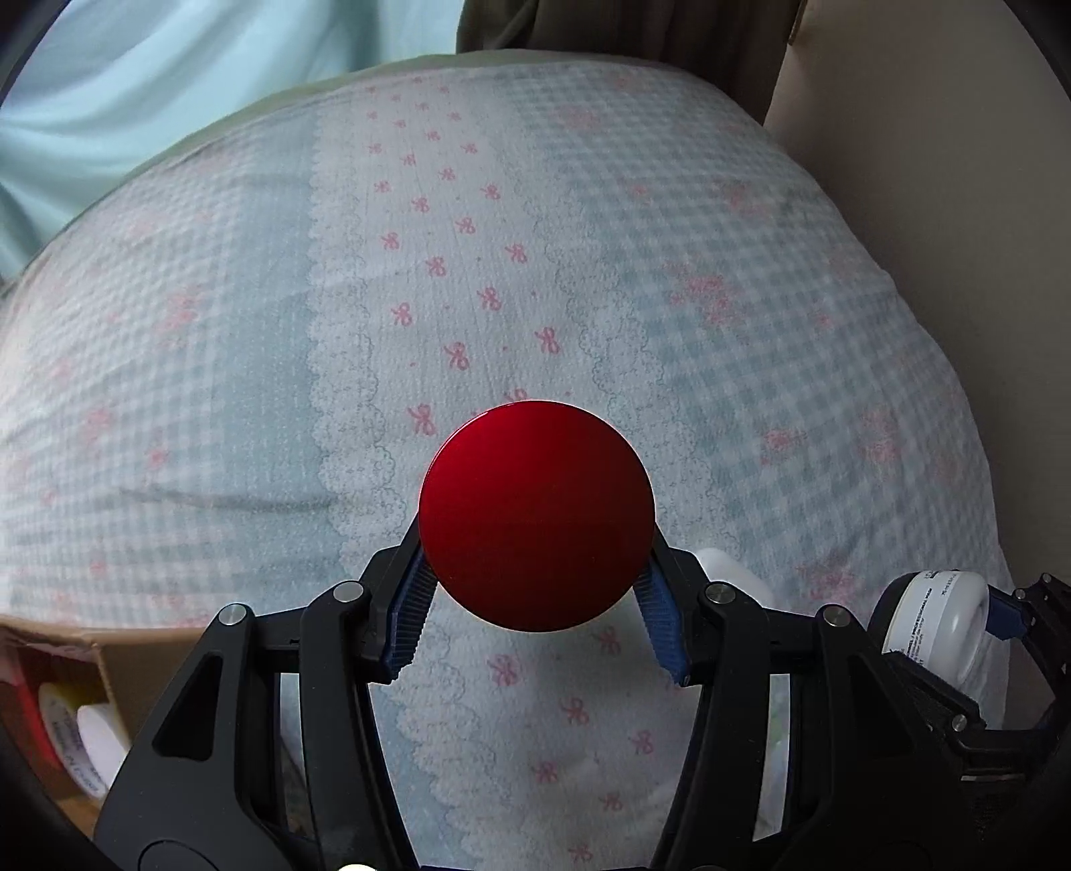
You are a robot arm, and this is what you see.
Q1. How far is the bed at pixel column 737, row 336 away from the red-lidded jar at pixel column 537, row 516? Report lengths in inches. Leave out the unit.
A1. 7.6

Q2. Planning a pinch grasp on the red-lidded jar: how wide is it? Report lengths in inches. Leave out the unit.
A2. 2.1

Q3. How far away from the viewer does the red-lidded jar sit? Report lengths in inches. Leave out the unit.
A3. 3.4

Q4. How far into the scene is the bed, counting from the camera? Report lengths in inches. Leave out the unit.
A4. 8.8

